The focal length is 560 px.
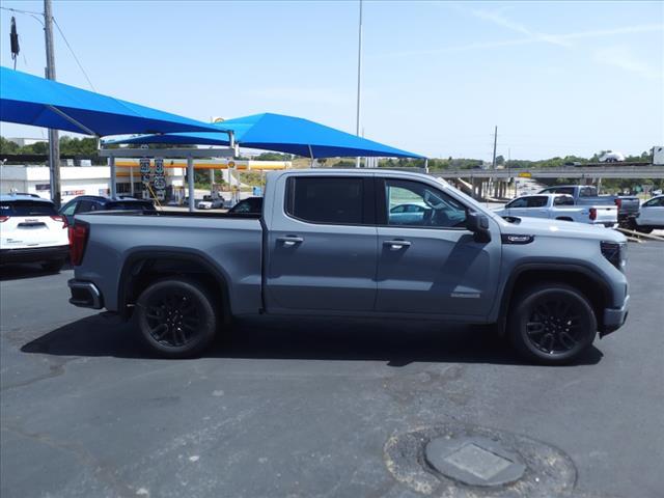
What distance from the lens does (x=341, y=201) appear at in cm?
557

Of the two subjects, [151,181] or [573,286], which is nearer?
[573,286]

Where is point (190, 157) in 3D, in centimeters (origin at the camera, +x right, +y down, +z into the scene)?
(-354, -229, 1406)

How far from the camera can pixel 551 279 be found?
5496 mm

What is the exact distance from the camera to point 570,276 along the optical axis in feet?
18.0

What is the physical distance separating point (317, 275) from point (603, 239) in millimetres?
2743

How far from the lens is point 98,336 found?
21.3ft

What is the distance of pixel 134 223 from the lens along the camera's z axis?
5590 millimetres

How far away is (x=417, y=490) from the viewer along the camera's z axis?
3.29 m

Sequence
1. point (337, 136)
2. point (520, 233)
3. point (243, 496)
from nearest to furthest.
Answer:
1. point (243, 496)
2. point (520, 233)
3. point (337, 136)

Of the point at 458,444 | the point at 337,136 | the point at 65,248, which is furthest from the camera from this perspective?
the point at 337,136

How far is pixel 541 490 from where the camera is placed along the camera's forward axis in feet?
10.8

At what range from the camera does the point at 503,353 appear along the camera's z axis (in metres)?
5.88

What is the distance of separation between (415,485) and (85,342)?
438 centimetres

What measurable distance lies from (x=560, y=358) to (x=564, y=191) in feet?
58.8

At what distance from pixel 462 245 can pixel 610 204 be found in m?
15.4

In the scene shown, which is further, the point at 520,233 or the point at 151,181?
the point at 151,181

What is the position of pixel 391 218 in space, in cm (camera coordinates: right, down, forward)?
(58, -30, 549)

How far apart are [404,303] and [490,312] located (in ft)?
2.74

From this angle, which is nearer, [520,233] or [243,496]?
[243,496]

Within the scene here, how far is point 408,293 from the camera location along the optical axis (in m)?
5.39

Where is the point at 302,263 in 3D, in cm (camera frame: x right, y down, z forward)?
(-29, 14, 544)

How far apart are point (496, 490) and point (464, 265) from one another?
95.2 inches
